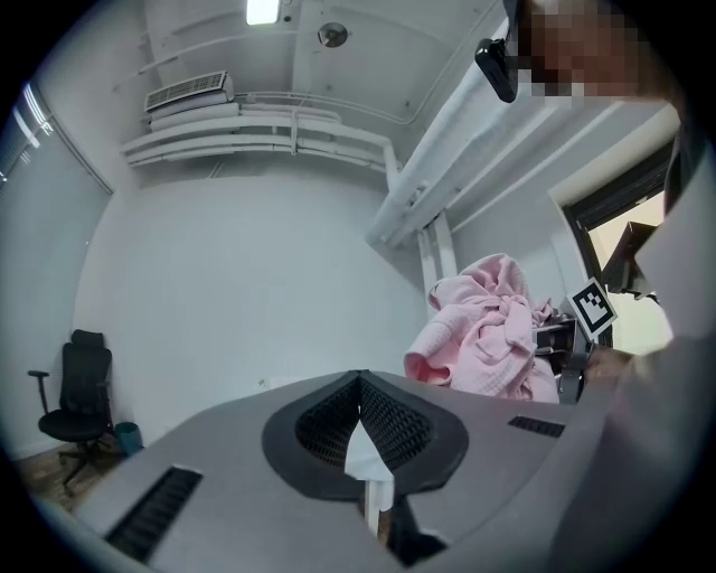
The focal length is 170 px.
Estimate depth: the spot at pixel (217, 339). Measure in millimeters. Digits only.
937
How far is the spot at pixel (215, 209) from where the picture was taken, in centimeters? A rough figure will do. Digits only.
117
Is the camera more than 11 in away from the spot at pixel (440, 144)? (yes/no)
Yes.
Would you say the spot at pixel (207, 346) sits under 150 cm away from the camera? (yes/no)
Yes.
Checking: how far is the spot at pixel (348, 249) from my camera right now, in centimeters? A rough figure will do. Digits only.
144
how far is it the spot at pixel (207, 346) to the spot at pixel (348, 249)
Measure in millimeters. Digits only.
1326
